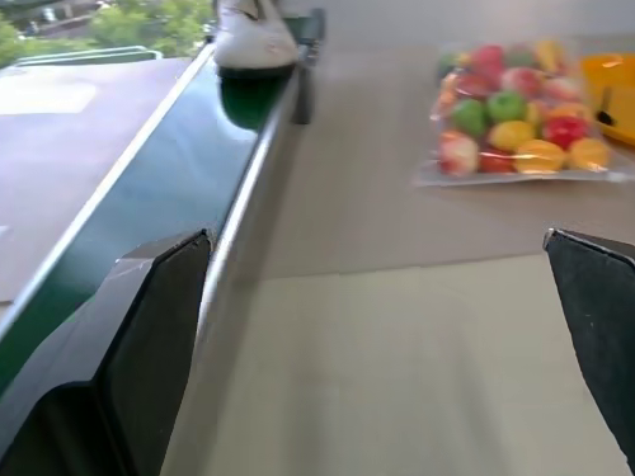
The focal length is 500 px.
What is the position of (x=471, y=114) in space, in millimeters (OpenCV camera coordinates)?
(126, -101, 399)

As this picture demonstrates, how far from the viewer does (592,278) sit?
8.5cm

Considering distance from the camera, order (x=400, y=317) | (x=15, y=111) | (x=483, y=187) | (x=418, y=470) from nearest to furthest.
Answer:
1. (x=418, y=470)
2. (x=400, y=317)
3. (x=483, y=187)
4. (x=15, y=111)

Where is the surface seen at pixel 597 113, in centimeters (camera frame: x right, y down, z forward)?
(24.6, -11.0, 42.1)

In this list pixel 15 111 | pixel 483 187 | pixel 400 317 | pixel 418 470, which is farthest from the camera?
pixel 15 111

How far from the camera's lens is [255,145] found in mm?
314

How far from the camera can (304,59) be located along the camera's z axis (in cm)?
41.0

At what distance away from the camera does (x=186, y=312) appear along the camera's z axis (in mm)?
88

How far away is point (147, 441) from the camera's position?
0.232 ft

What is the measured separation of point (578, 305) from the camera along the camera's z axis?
8.9cm

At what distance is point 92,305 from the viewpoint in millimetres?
71

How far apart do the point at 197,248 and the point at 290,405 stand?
0.175 m

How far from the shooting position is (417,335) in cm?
27.7

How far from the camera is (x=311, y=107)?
448 millimetres

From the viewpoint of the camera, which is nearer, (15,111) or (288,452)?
(288,452)

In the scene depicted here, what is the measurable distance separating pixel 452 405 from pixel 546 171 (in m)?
0.198

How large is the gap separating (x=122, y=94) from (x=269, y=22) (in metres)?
0.170

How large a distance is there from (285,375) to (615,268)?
20.9 cm

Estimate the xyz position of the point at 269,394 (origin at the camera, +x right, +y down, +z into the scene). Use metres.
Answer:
(-0.024, 0.080, 0.257)

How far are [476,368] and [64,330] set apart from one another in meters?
0.230

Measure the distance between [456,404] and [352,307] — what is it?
82 millimetres

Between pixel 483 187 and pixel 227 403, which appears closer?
pixel 227 403

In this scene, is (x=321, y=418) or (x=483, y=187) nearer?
(x=321, y=418)
